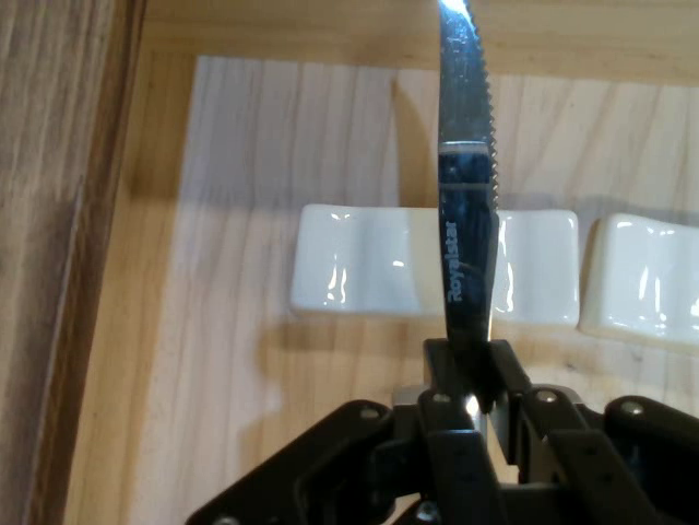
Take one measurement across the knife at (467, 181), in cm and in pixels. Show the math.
True size ≈ 1.4 cm
Endpoints: (439, 183), (496, 181)
Size in the image = √((496 − 439)² + (183 − 181)²) = 57 px
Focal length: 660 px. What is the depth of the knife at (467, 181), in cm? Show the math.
Depth = focal length × true size ÷ size in the image = 660 × 1.4 ÷ 57 = 16.2 cm
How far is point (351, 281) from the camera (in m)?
0.25
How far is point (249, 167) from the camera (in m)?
0.28
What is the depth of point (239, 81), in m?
0.28
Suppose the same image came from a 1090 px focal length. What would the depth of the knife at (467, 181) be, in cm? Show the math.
Depth = focal length × true size ÷ size in the image = 1090 × 1.4 ÷ 57 = 26.8 cm
